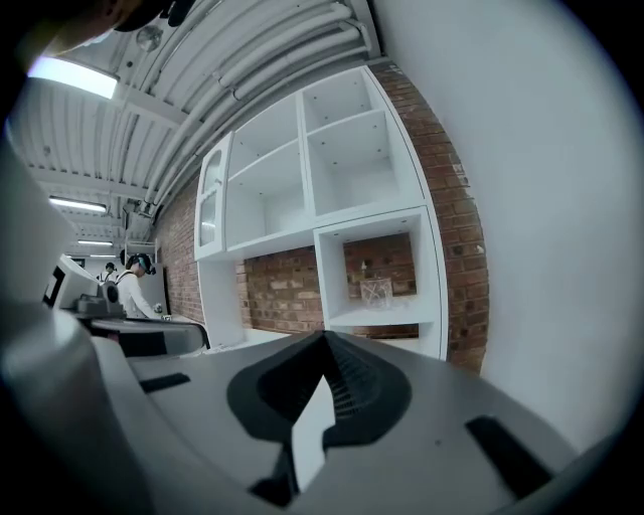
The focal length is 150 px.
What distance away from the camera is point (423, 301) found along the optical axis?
39.8 cm

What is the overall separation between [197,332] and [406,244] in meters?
0.671

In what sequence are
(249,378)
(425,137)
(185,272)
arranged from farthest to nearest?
(185,272), (425,137), (249,378)

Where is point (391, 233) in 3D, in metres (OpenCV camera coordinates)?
(0.237, -0.081, 0.510)

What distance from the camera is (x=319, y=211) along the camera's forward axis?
0.428 meters

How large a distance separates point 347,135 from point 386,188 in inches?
9.88

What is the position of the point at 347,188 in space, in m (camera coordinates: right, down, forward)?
(0.097, -0.291, 0.615)

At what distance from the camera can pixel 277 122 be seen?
59.5 cm

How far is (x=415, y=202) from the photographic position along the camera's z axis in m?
0.308

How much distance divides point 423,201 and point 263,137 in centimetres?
85.6

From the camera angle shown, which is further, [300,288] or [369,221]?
[300,288]

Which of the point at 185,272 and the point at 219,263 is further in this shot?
the point at 185,272

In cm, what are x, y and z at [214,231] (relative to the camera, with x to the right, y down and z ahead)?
(-48.0, -10.8, 57.5)

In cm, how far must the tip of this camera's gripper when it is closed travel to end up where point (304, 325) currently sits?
74.3

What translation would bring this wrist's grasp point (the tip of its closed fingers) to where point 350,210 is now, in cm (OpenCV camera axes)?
(7.1, -16.7, 26.0)

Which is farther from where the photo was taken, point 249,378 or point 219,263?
point 219,263

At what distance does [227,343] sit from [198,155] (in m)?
1.929

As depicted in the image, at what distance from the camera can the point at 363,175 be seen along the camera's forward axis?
1.932 ft

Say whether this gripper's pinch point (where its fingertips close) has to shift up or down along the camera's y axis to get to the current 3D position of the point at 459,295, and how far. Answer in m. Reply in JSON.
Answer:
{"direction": "down", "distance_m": 0.106}

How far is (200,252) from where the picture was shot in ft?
2.073

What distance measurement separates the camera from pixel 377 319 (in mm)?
344

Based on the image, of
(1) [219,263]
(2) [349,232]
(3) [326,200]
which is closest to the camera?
(2) [349,232]

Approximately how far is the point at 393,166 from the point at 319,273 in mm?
476

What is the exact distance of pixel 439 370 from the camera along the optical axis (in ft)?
0.148

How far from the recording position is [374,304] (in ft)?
1.311

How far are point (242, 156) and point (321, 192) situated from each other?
578mm

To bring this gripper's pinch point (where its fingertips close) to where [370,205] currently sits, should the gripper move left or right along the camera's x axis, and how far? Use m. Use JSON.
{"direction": "right", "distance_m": 0.117}
